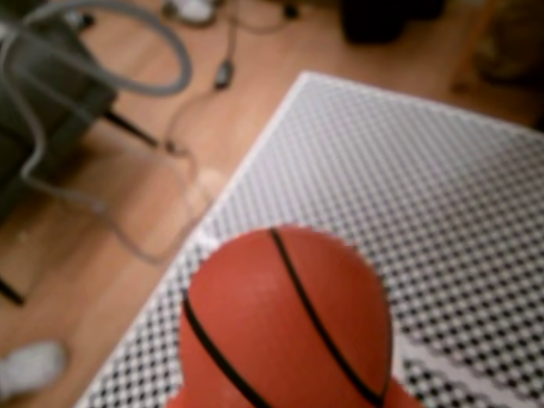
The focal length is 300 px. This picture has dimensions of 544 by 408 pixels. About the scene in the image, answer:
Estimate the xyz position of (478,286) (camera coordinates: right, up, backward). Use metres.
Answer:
(0.146, -0.059, -0.212)

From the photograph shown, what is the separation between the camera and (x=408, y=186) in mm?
252

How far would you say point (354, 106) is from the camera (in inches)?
11.69

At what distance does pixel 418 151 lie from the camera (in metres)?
0.266

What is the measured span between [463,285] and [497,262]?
3.1 cm

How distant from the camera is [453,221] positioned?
0.235m

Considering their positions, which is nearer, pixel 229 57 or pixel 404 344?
pixel 404 344

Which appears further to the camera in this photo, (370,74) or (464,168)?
(370,74)

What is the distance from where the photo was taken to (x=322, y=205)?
10.08 inches

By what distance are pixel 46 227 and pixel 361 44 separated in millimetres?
1181

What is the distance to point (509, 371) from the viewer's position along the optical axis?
18.7 cm

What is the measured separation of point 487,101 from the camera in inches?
33.53

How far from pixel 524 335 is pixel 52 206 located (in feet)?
3.856

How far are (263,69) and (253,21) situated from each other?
25.6 cm

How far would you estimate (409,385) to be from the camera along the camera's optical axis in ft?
0.632

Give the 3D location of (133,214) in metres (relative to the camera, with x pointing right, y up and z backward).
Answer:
(-0.419, -0.031, -0.903)

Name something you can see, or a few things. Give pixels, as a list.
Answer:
- basketball (288, 325)
